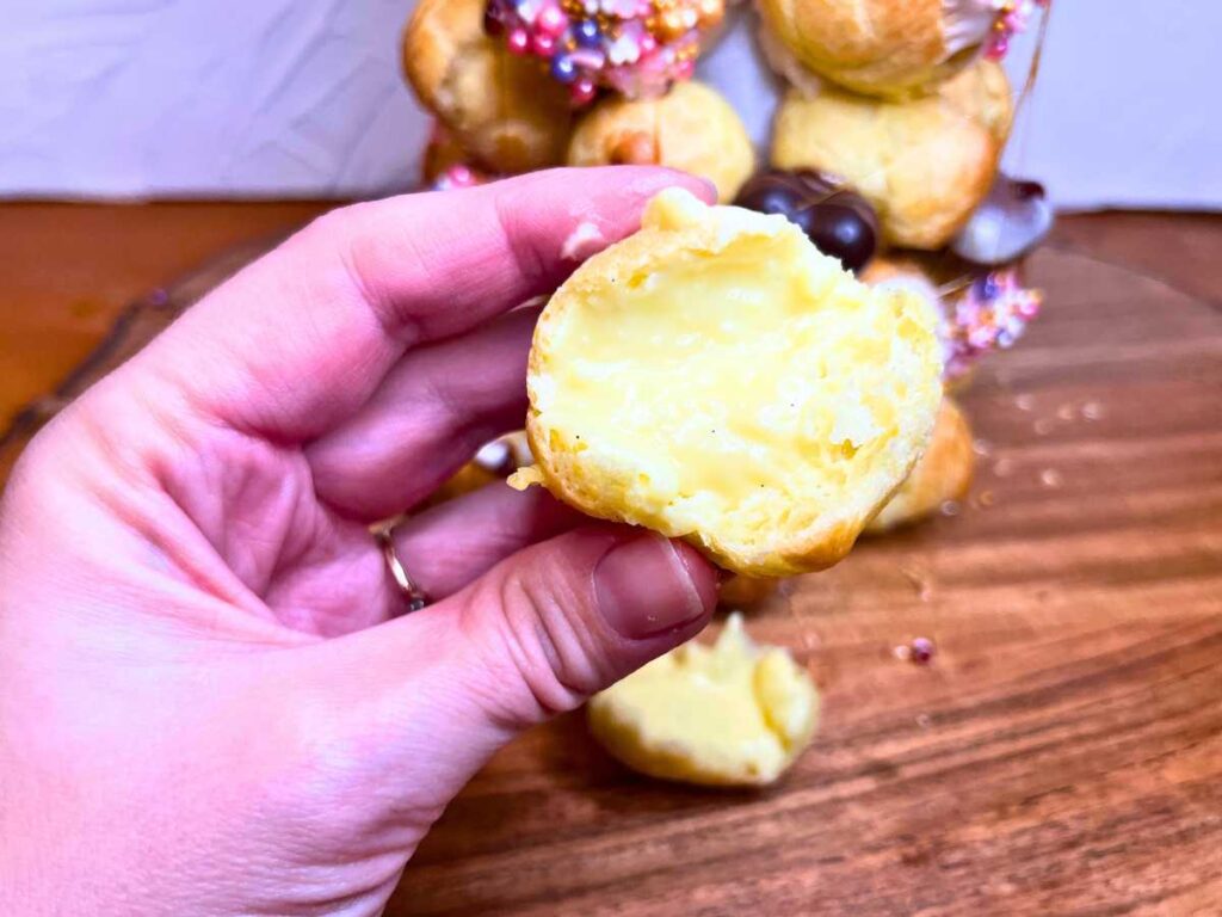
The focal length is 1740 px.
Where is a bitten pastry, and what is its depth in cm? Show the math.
Position in the image: (730, 391)
Endpoints: (532, 346), (929, 430)
Span in pixels = √((929 − 532)² + (430 − 346)²) = 406 px
Real span ≈ 4.5 cm
Depth = focal length × real span / span in pixels = 1740 × 4.5 / 406 = 19.3 cm
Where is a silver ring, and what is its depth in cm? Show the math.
Position in the image: (399, 570)
Endpoints: (377, 528), (419, 609)
Span in pixels = √((419 − 377)² + (609 − 528)²) = 91 px
Real span ≈ 1.3 cm
Depth = focal length × real span / span in pixels = 1740 × 1.3 / 91 = 24.9 cm
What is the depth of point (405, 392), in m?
0.243
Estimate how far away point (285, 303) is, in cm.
21.6
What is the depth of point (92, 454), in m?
0.201
